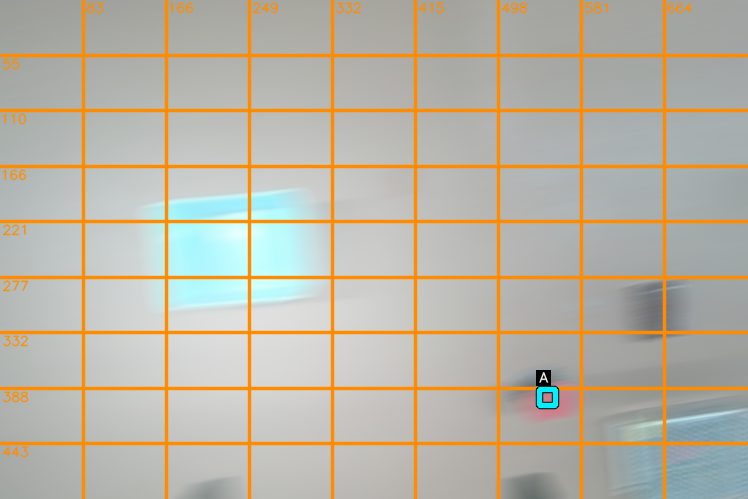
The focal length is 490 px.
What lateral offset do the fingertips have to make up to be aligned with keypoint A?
15.0 cm to the right
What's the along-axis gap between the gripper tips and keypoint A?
30.6 cm
